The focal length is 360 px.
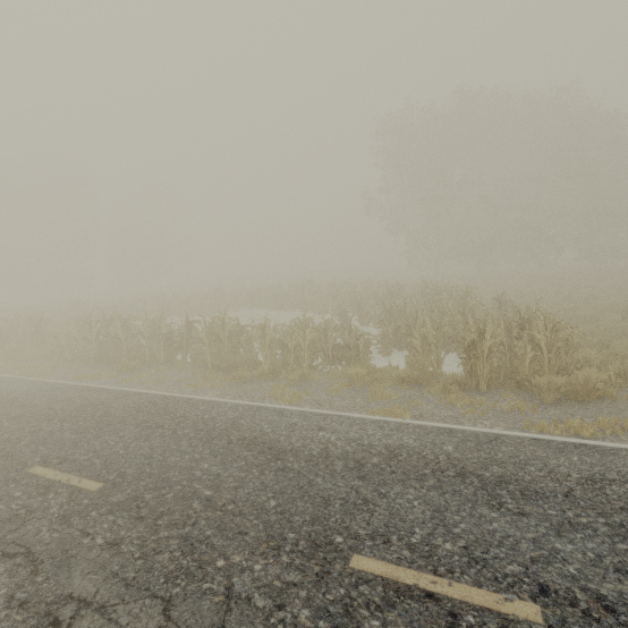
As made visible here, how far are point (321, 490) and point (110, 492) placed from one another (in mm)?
3179

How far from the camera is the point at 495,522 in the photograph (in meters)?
4.34

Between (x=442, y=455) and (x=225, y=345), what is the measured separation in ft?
29.2

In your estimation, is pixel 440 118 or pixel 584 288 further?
pixel 440 118

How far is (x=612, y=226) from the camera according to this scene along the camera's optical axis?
2968 centimetres

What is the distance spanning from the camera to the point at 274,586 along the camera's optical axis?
3780 millimetres

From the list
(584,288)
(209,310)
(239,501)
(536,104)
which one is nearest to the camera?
(239,501)

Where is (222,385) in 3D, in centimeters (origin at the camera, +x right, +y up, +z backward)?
(-263, -207, -1065)

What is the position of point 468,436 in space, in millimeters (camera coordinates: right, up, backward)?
(2744, -2167, -6437)

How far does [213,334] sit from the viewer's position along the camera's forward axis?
12565 mm

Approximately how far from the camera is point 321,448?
6.39 meters

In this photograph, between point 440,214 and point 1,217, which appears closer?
point 440,214

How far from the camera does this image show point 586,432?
21.6 feet

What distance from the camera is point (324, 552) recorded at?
4.13 m

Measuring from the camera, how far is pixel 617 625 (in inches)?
122

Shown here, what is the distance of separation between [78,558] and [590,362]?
36.9 feet

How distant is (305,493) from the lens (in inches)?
204

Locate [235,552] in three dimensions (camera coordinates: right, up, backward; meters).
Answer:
(-0.89, -2.71, -4.25)

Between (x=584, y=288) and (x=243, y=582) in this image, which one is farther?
(x=584, y=288)

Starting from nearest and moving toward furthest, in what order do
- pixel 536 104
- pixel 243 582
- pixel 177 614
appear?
pixel 177 614, pixel 243 582, pixel 536 104

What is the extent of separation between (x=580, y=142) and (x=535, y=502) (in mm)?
34964

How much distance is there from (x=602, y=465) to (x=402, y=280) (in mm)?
31958
